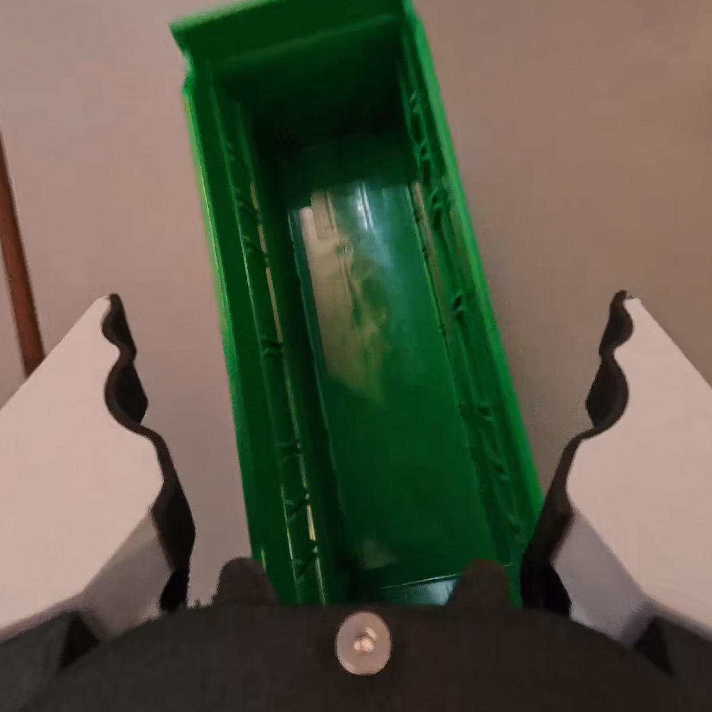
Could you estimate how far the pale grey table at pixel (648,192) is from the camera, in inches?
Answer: 11.2 inches
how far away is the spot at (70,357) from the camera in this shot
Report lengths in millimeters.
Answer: 99 millimeters
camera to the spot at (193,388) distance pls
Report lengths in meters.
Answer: 0.316 meters
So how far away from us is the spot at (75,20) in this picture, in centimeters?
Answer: 35.3 centimeters
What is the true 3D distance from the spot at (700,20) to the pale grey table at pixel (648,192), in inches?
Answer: 5.0 inches
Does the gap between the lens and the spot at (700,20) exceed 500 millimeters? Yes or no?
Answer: no
